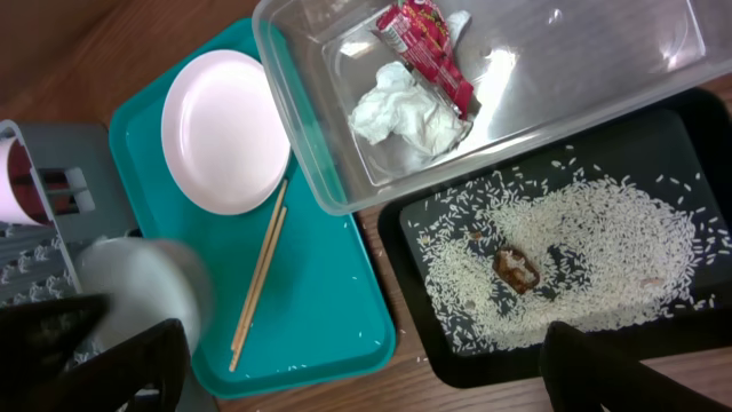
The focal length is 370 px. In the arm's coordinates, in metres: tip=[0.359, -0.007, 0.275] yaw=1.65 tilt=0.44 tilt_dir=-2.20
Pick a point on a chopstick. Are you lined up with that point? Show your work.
Chopstick: pixel (280, 196)
Going straight down, the gripper lands at: (463, 201)
Gap right in the picture ≈ -0.202 m
Gap up in the picture ≈ -0.004 m
Picture right, in the arm's axes = (cos(yaw), sin(yaw)) = (cos(1.65), sin(1.65)) = (-0.079, 0.997)
Picture up, in the arm's axes = (-sin(yaw), cos(yaw)) = (-0.997, -0.079)
Move = gap right * picture right + gap up * picture up = -0.202 * (-0.079, 0.997) + (-0.004) * (-0.997, -0.079) = (0.020, -0.201) m
New position = tip + move = (0.359, -0.007) + (0.020, -0.201) = (0.379, -0.208) m
Length of the move = sqrt(0.020^2 + (-0.201)^2) = 0.202 m
Lined up (within 0.02 m)? 0.202 >= 0.02, so no
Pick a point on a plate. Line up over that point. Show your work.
Plate: pixel (224, 137)
Going straight down, the gripper lands at: (463, 201)
Gap right in the picture ≈ -0.282 m
Gap up in the picture ≈ 0.064 m
Picture right, in the arm's axes = (cos(yaw), sin(yaw)) = (cos(1.65), sin(1.65)) = (-0.079, 0.997)
Picture up, in the arm's axes = (-sin(yaw), cos(yaw)) = (-0.997, -0.079)
Move = gap right * picture right + gap up * picture up = -0.282 * (-0.079, 0.997) + 0.064 * (-0.997, -0.079) = (-0.042, -0.286) m
New position = tip + move = (0.359, -0.007) + (-0.042, -0.286) = (0.317, -0.293) m
Length of the move = sqrt((-0.042)^2 + (-0.286)^2) = 0.289 m
Already lined up (within 0.02 m)? 0.289 >= 0.02, so no
